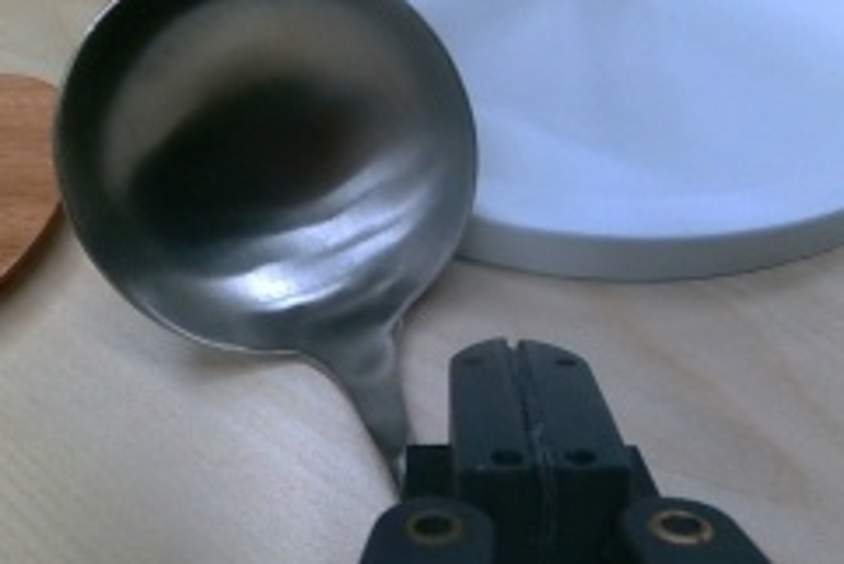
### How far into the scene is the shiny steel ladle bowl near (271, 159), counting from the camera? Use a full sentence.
From where the picture was taken, the shiny steel ladle bowl near (271, 159) is about 13.1 cm away.

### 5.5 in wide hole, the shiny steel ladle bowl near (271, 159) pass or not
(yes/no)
Yes

